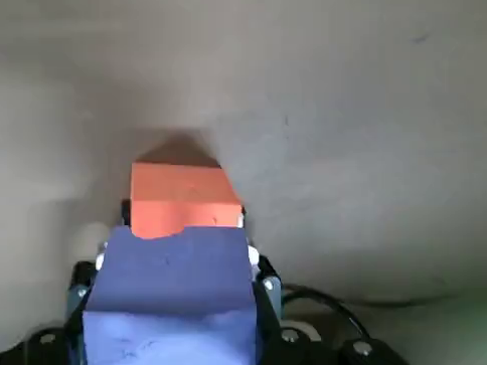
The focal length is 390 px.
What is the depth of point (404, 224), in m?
0.307
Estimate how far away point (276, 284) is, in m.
0.235
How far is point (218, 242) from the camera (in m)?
0.163
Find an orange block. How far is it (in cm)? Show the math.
Position in the image: (174, 197)
Opposite edges: (131, 200), (238, 200)
Apparent span = 238 - 131 = 107 px
Actual span ≈ 5.5 cm
Depth = focal length * actual span / apparent span = 390 * 5.5 / 107 = 20.0 cm
